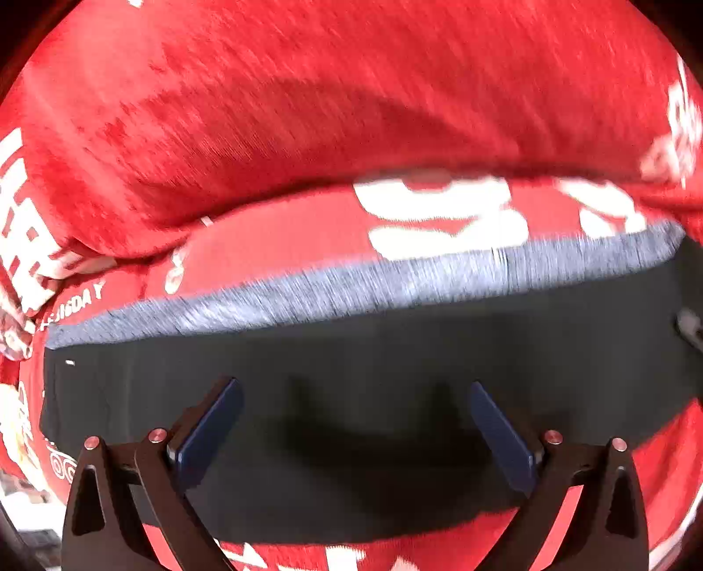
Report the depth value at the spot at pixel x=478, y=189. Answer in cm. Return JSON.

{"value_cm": 19.7}

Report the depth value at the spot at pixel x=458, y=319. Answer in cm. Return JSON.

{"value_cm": 14.7}

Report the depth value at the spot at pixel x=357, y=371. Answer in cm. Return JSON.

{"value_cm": 14.7}

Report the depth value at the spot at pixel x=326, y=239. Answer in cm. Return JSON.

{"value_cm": 20.1}

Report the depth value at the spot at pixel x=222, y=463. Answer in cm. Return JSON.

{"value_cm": 14.0}

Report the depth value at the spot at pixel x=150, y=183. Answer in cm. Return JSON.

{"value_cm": 17.4}

